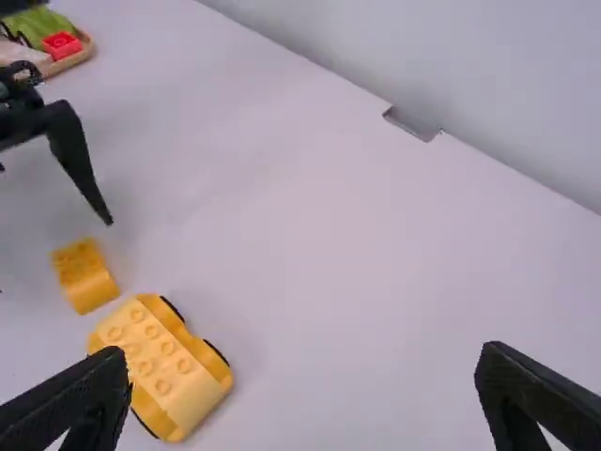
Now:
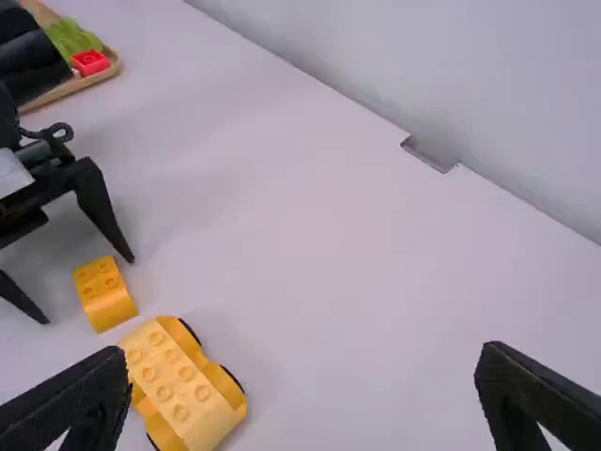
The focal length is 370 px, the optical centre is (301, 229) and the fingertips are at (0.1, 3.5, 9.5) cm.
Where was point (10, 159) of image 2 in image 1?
out of view
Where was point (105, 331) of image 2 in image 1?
[87, 312]
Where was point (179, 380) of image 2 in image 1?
[161, 354]
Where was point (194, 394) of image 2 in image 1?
[176, 368]
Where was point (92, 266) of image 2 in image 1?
[71, 249]
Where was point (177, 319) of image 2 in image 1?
[158, 297]
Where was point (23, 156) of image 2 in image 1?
out of view
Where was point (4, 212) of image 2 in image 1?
out of view
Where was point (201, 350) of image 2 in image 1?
[184, 326]
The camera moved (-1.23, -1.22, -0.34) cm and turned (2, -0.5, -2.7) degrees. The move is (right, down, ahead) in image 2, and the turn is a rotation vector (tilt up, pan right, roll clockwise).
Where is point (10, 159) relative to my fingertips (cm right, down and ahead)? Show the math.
Match in image 1: out of view, so can't triangulate
Estimated depth ≈ 20.6 cm
Right of the camera ≈ -16.4 cm
Down from the camera ≈ -4.0 cm
From the fingertips = (right, down, depth) − fingertips = (-16.4, -4.0, 20.6) − (0.1, 3.5, 9.5) = (-16.5, -7.5, 11.1) cm
Would the fingertips close on that exact spot? no
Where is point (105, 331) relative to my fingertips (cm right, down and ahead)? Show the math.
Match in image 1: (87, 312)
Lens distortion: small
Corrected for the turn = (87, 312) rotated by (-2, 0.5, 2.7) degrees = (86, 315)
Parallax in x = 86 − 105 = -19 px
Pixels from centre = 86 − 301 = -215 px
Depth = (focal length × move right − pixels from centre × move ahead) / parallax = (370 × (-1.23) − (-215) × (-0.34)) / (-19) = (-455.1 − 73.1) / (-19) = -528.2 / (-19) = 27.8 cm
Right of the camera ≈ -14.9 cm
Down from the camera ≈ 7.7 cm
From the fingertips = (right, down, depth) − fingertips = (-14.9, 7.7, 27.8) − (0.1, 3.5, 9.5) = (-15.0, 4.2, 18.3) cm
Would the fingertips close on that exact spot? no
